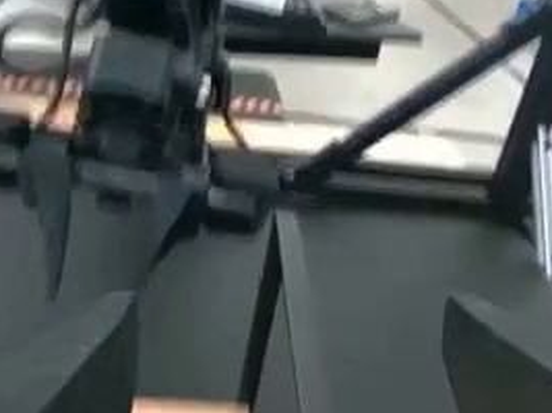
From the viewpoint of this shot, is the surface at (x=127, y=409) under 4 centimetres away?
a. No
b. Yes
a
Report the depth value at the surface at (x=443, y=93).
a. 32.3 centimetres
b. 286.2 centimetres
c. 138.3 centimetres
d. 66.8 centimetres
d
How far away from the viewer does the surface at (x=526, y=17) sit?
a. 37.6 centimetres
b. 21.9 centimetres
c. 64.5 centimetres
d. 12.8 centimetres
c
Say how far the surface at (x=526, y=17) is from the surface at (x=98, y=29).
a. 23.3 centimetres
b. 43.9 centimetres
b
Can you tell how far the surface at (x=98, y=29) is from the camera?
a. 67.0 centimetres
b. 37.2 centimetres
b
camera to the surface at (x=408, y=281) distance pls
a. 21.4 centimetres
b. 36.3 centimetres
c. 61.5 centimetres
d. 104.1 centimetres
c
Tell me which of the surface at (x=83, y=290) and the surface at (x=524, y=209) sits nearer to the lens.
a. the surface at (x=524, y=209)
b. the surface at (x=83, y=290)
b
